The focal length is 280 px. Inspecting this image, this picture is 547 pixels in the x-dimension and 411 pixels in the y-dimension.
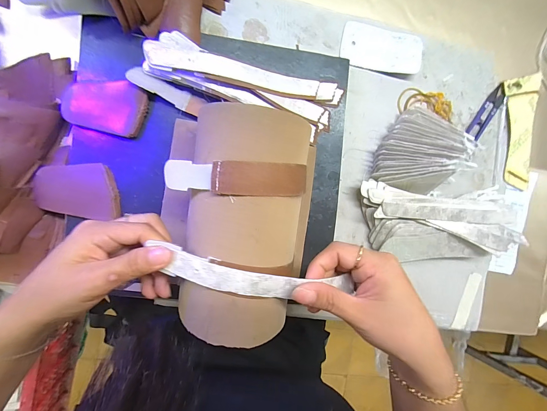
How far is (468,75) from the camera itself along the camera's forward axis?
1.263ft

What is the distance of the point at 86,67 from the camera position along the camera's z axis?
12.00 inches

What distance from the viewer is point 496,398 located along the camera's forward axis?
131.3cm

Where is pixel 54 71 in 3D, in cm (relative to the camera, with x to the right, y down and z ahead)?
(-23.6, -14.4, 30.5)

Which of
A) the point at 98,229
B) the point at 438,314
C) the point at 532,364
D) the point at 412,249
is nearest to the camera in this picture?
the point at 98,229

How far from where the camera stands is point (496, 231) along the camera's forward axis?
0.357m

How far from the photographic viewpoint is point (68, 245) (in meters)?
0.208

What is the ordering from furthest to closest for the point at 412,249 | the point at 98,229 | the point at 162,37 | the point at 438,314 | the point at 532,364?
the point at 532,364, the point at 438,314, the point at 412,249, the point at 162,37, the point at 98,229

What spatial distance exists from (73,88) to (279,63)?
0.732 feet

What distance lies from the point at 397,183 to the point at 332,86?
14.3 cm

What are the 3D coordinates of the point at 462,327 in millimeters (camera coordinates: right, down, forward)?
(270, 174, 406)

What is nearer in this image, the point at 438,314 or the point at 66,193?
the point at 66,193

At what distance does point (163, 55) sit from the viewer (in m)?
0.282

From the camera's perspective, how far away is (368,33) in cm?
35.9

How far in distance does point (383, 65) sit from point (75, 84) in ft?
1.169

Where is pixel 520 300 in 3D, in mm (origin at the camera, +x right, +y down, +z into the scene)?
(377, 145, 431)

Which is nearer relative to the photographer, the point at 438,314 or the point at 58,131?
the point at 58,131

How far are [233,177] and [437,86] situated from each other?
0.333 meters

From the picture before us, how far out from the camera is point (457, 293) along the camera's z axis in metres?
0.407

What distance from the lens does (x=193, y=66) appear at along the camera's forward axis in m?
0.281

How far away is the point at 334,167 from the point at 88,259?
10.45 inches

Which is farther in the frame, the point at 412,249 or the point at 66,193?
the point at 412,249

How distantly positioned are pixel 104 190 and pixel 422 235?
0.380 metres
